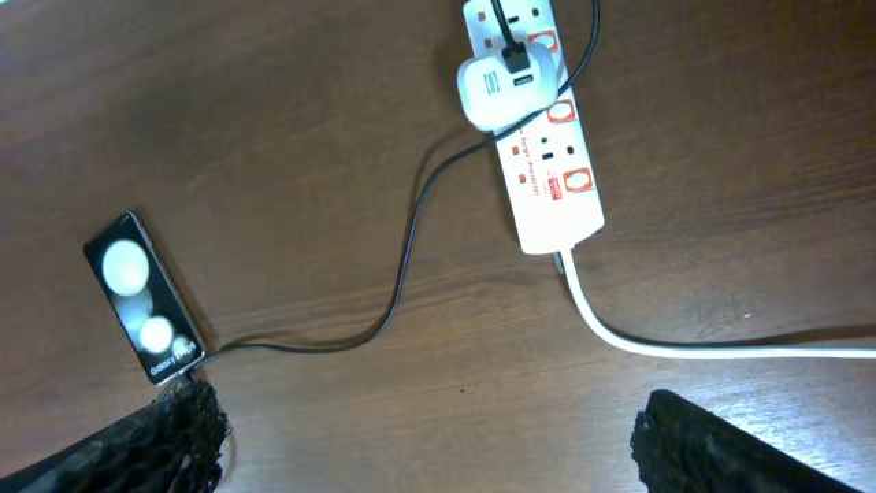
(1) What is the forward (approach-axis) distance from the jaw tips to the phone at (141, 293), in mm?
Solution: 303 mm
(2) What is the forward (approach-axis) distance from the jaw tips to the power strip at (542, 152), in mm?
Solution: 267 mm
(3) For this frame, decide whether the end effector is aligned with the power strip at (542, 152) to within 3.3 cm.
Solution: no
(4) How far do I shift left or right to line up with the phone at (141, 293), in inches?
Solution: 11.5 in to the left
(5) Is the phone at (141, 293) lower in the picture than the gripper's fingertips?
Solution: no
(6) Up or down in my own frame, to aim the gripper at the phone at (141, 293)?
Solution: down
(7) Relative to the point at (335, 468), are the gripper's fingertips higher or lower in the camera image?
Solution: higher
